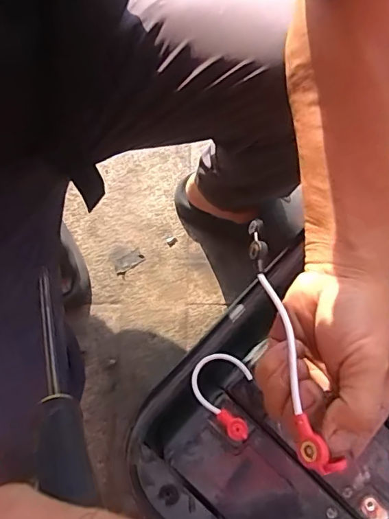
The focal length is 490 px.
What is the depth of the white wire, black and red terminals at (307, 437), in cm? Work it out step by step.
Edge pixels: (250, 223), (338, 471)
True span ≈ 16.6 cm
Apparent span = √((338 - 250)² + (471 - 223)²) = 263 px
Distance = focal length × true span / apparent span = 490 × 16.6 / 263 = 30.9 cm
